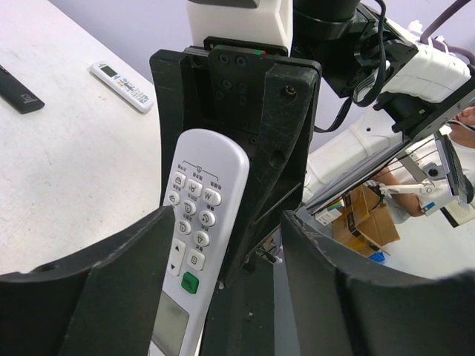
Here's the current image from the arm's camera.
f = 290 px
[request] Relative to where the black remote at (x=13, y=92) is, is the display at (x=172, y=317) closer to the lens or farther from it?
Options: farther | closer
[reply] closer
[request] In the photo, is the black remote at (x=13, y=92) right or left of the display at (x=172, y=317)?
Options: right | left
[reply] left
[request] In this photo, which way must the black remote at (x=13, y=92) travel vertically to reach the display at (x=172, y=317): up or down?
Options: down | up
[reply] down
